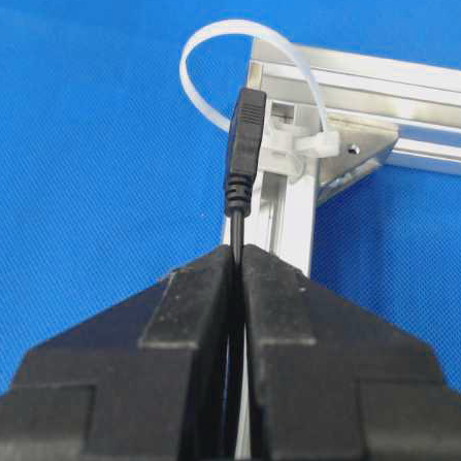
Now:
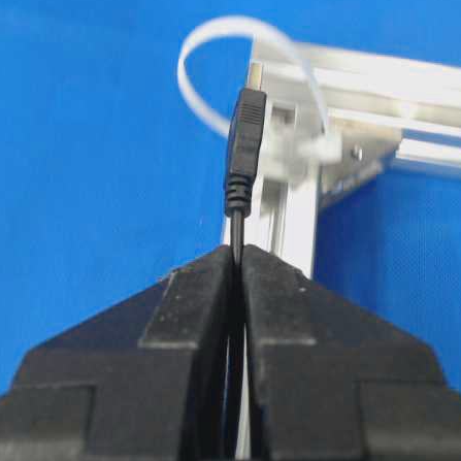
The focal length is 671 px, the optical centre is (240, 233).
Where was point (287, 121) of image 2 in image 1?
[286, 118]
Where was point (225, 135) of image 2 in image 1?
[225, 134]
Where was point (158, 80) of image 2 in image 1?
[160, 79]
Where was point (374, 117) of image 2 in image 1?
[372, 114]
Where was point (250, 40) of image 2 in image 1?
[250, 41]
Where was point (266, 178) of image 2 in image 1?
[266, 171]
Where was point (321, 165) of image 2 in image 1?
[319, 161]
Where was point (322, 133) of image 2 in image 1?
[320, 131]
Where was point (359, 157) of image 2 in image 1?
[356, 153]
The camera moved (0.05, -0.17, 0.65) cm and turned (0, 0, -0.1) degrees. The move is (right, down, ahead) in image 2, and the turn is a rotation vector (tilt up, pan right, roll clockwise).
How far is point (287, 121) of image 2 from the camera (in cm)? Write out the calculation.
Match in image 1: (286, 118)
Lens distortion: small
With the camera's turn undone = (286, 118) rotated by (0, 0, 0.1) degrees = (286, 118)
Parallax in y = 118 - 121 = -3 px, too small to triangulate
Estimated depth ≈ 22.4 cm
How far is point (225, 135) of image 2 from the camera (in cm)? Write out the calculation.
Match in image 1: (225, 134)
Lens distortion: small
With the camera's turn undone = (225, 134) rotated by (0, 0, 0.1) degrees = (225, 134)
Parallax in y = 134 - 135 = -1 px, too small to triangulate
Estimated depth ≈ 25.1 cm
